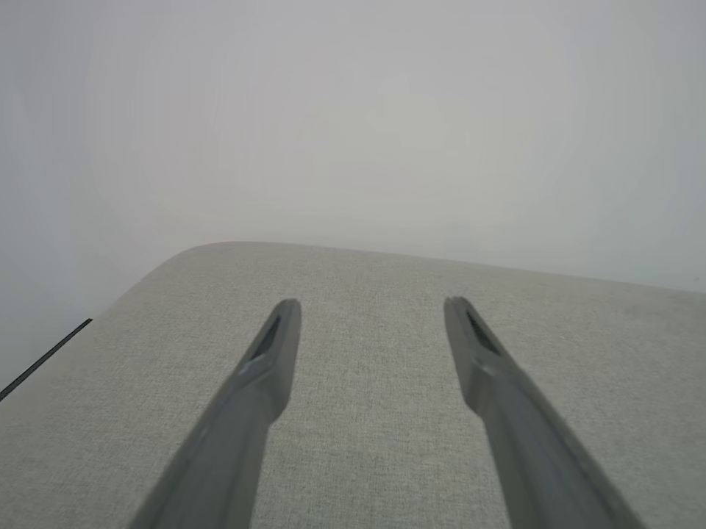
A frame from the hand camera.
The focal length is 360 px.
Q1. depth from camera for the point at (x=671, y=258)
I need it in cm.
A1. approximately 63.4 centimetres

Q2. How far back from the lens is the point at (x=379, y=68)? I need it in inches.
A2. approximately 20.8 inches

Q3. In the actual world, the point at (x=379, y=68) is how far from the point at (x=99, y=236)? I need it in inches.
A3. approximately 24.2 inches

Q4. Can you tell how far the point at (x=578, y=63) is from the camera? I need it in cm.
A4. approximately 49.7 centimetres

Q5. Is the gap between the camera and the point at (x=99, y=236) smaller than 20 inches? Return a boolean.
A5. false

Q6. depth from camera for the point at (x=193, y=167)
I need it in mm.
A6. approximately 631 millimetres

